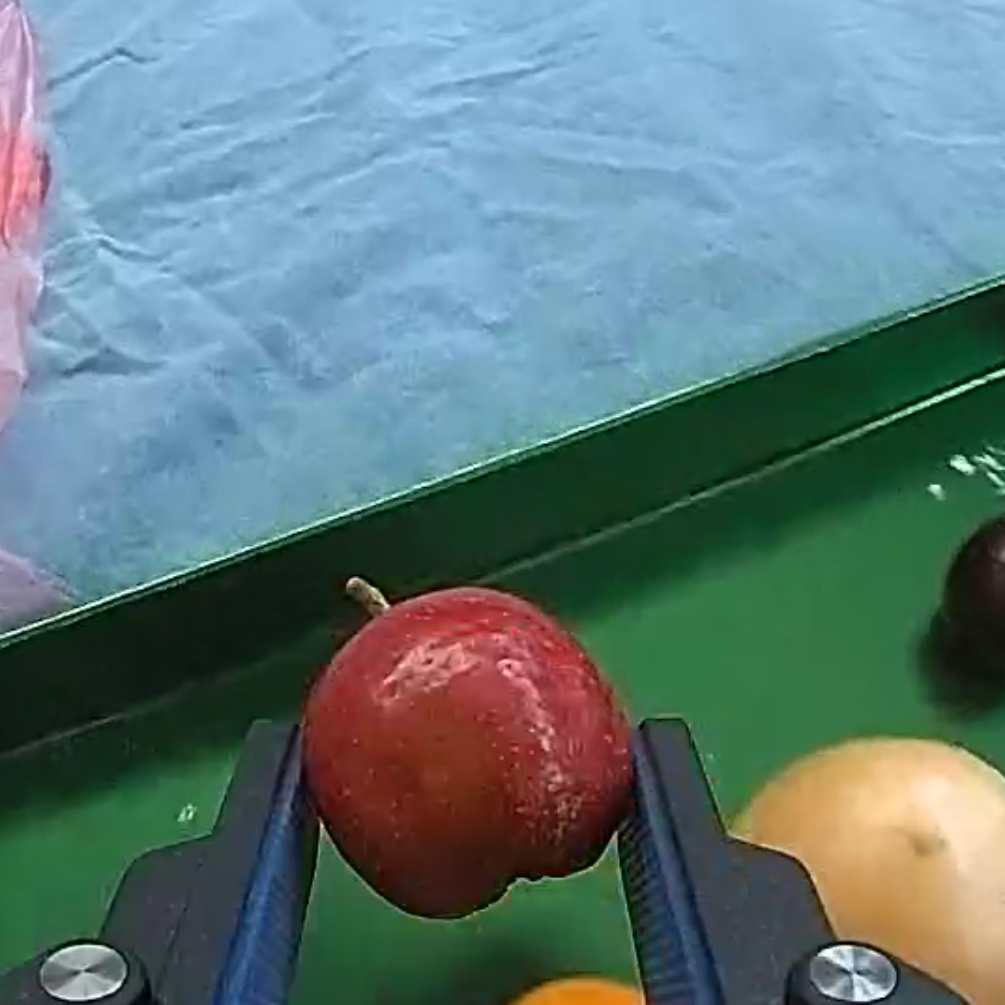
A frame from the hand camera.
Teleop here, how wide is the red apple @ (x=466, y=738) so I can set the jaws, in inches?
Approx. 1.2 in

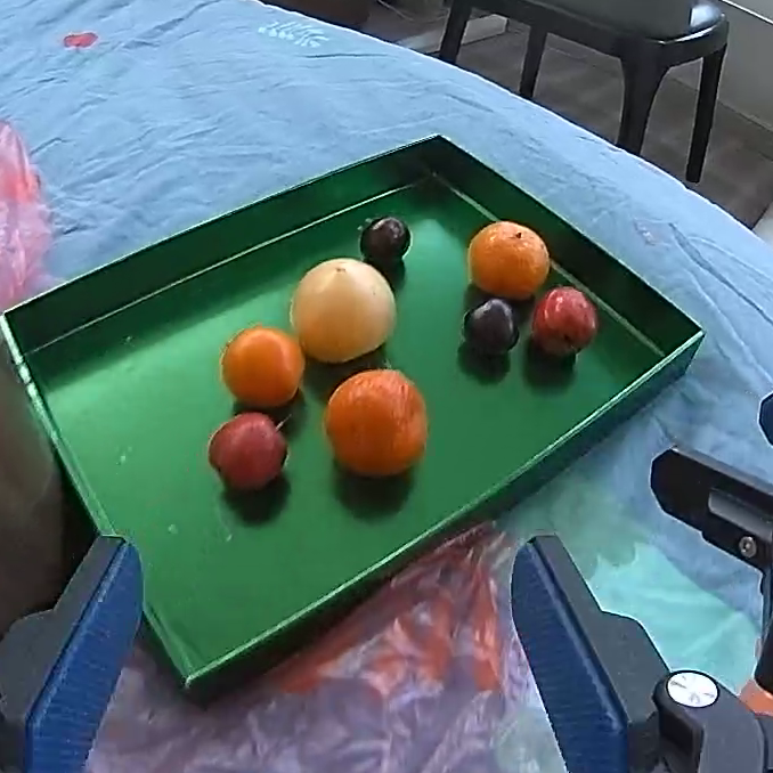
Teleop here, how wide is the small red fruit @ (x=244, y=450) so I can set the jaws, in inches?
Approx. 1.2 in

